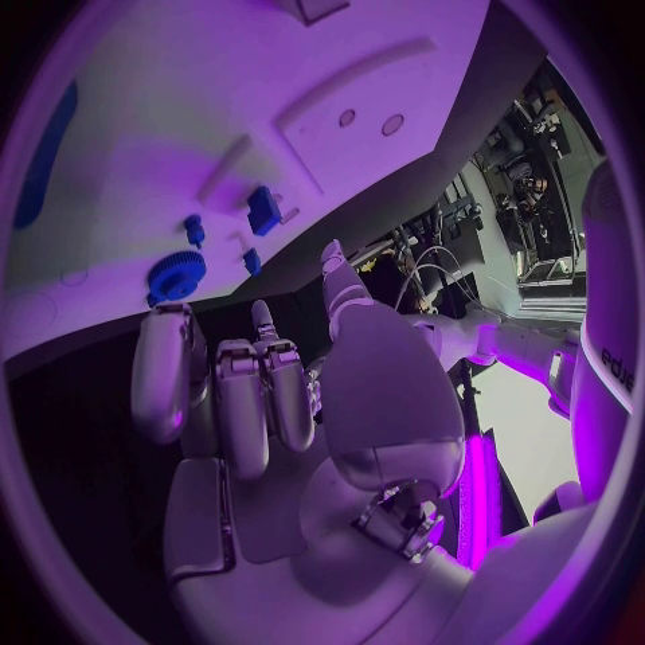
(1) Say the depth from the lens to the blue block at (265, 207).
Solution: 11.7 cm
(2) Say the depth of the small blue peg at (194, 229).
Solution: 11.1 cm
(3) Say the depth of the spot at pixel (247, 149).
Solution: 8.4 cm
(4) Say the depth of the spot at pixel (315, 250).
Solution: 37.6 cm
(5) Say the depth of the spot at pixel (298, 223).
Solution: 21.9 cm
